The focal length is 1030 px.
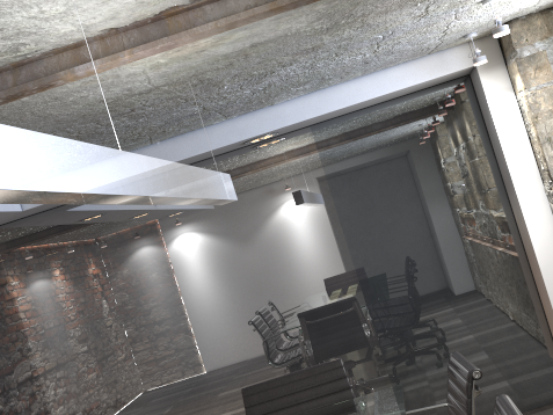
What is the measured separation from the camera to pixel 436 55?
5701mm

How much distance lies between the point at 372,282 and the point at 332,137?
899 mm

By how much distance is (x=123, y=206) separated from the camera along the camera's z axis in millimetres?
6291

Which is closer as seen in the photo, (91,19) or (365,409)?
(91,19)

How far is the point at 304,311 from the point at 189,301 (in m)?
0.70

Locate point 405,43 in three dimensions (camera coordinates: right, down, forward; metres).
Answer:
(0.63, -0.80, 5.02)

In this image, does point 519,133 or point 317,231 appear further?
point 317,231

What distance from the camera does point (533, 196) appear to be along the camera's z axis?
18.5 feet

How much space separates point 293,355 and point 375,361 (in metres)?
0.49

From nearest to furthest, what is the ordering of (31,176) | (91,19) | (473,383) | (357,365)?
(31,176)
(91,19)
(473,383)
(357,365)

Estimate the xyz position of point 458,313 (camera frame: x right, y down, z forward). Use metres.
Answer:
(1.08, 0.63, 6.07)

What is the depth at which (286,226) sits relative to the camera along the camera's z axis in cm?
619

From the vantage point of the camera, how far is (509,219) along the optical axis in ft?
19.8

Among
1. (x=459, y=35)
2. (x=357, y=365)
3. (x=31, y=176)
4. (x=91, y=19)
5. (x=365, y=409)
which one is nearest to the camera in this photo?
(x=31, y=176)

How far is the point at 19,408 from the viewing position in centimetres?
636

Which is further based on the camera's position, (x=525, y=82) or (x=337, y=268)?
(x=337, y=268)

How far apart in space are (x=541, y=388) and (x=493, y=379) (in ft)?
0.96

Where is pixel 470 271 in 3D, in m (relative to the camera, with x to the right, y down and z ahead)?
(1.15, 0.38, 6.06)

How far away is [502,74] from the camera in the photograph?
566cm

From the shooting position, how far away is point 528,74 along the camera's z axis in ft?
17.5

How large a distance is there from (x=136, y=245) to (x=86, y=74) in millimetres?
3282

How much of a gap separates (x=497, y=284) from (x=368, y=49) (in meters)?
1.91

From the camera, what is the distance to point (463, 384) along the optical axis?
3.37 meters
